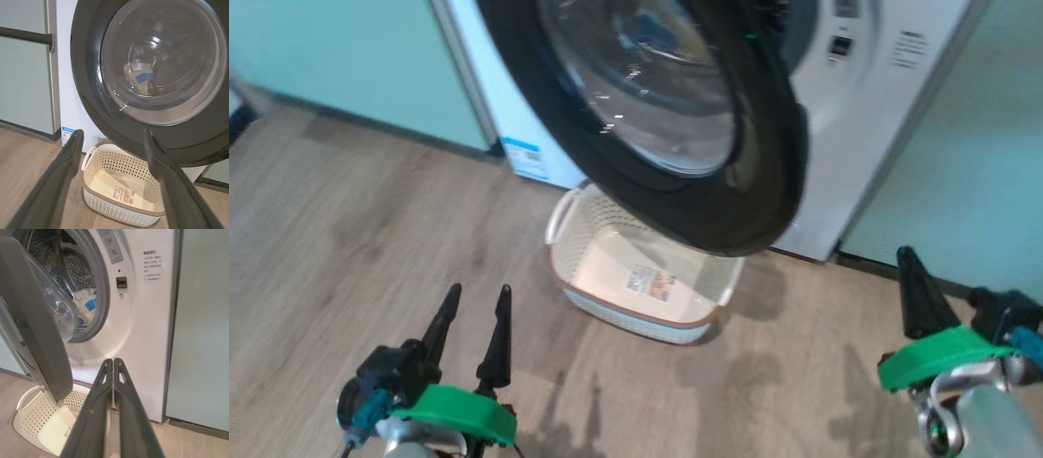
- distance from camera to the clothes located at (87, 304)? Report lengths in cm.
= 58.3
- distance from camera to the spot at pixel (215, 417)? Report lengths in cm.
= 39.6
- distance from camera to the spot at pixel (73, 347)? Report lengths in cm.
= 48.2
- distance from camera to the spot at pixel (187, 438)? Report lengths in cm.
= 48.5
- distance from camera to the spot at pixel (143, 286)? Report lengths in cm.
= 27.5
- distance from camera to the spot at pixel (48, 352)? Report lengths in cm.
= 17.0
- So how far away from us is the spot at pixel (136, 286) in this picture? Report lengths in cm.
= 28.4
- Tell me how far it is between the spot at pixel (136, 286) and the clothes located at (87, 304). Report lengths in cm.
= 33.4
